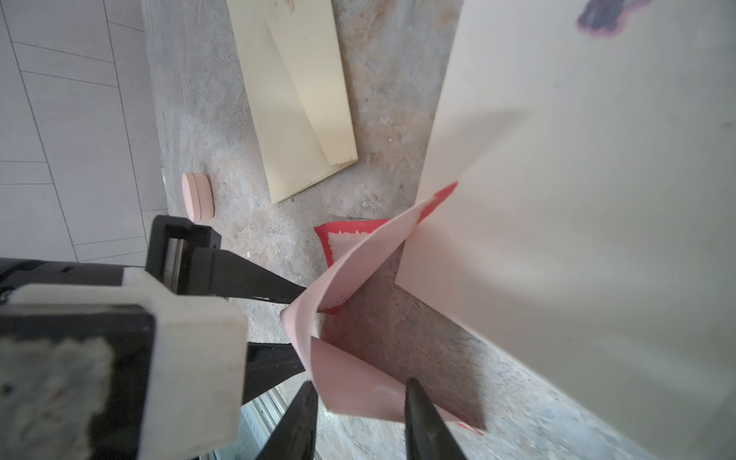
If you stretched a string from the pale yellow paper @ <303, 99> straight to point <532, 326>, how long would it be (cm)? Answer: 16.1 cm
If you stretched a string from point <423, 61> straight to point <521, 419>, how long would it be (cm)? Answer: 14.4 cm
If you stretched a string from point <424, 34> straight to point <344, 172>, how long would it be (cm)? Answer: 7.2 cm
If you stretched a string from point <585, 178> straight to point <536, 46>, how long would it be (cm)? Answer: 4.2 cm
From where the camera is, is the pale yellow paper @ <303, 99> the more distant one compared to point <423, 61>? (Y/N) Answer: Y
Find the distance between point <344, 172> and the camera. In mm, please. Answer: 154 mm
